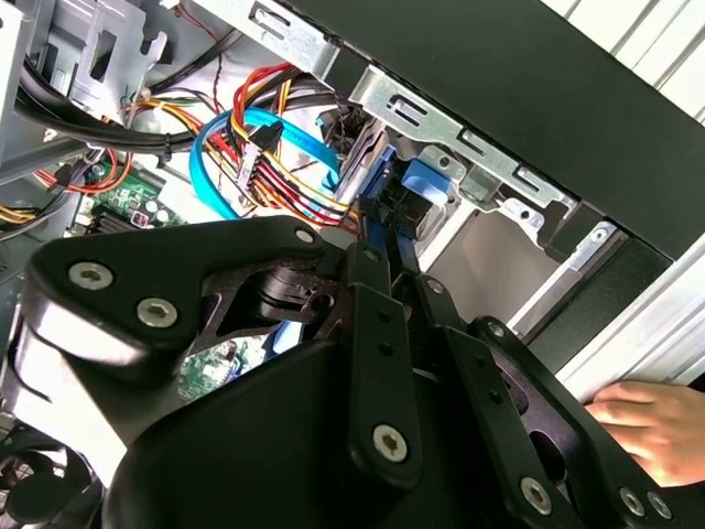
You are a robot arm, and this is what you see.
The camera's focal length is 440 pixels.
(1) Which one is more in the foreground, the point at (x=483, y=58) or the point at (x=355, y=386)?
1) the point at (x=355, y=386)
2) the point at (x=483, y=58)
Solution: 1
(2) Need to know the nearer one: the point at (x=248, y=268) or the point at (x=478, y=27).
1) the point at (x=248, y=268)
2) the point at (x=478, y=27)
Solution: 1
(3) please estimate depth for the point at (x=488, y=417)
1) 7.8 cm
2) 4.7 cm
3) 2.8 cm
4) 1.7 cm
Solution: 1
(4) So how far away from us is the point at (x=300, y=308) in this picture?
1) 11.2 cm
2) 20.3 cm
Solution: 1
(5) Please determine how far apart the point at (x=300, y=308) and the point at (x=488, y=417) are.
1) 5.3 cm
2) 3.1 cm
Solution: 1
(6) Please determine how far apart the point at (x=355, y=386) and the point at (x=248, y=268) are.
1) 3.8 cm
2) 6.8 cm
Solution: 1
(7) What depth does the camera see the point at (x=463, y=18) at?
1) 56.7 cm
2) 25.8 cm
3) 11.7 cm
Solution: 3
